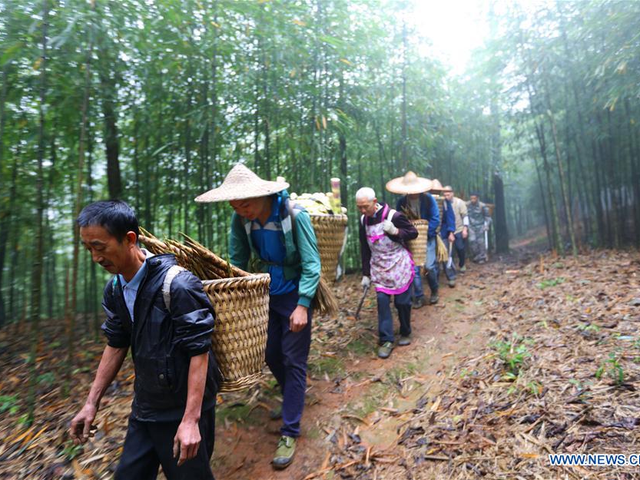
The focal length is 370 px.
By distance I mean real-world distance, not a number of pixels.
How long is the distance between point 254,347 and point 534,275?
5617mm

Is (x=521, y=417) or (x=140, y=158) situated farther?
(x=140, y=158)

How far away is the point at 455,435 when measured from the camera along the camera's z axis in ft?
7.33

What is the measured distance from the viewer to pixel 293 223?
2.31 meters

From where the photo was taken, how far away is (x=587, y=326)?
3229 millimetres

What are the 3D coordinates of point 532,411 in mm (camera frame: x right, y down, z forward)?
(1272, 1028, 2226)

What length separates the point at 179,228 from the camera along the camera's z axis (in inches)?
224

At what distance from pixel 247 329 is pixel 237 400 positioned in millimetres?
1620

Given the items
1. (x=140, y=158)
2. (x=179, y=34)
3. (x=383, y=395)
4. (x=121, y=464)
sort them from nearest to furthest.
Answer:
(x=121, y=464)
(x=383, y=395)
(x=179, y=34)
(x=140, y=158)

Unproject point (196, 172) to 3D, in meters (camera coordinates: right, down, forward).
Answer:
(-1.58, -0.86, 4.78)

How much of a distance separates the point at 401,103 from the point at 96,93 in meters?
4.79

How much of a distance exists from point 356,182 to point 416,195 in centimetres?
266

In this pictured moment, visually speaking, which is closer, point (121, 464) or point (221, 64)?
point (121, 464)

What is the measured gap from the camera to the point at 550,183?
758 cm

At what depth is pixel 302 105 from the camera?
4.50 m

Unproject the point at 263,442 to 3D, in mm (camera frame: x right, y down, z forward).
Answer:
(-383, 1386, 2557)

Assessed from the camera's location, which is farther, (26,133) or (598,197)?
(598,197)

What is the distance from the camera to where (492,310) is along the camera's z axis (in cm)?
456

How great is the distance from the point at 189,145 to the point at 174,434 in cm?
359

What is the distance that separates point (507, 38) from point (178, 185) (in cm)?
628

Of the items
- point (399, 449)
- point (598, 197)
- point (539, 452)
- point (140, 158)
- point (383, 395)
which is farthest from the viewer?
point (598, 197)

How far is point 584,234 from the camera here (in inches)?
382

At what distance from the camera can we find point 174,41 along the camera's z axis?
141 inches
